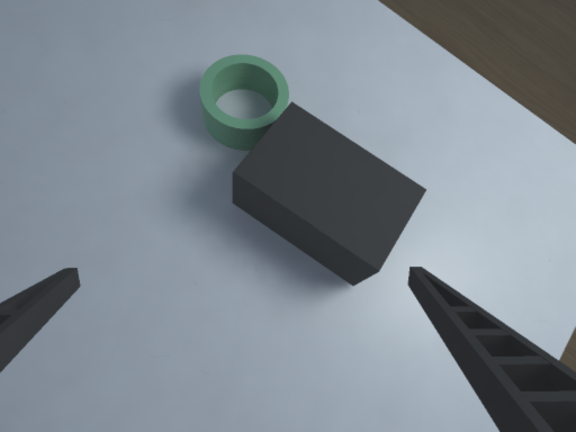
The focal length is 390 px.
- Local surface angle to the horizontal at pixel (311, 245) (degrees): 90°
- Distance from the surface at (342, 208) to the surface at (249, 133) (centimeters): 14.2 cm
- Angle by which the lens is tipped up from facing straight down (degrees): 21°
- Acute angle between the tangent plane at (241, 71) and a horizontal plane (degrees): 90°
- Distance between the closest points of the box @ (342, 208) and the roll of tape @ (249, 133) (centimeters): 0.9 cm
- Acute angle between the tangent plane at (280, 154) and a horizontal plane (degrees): 0°
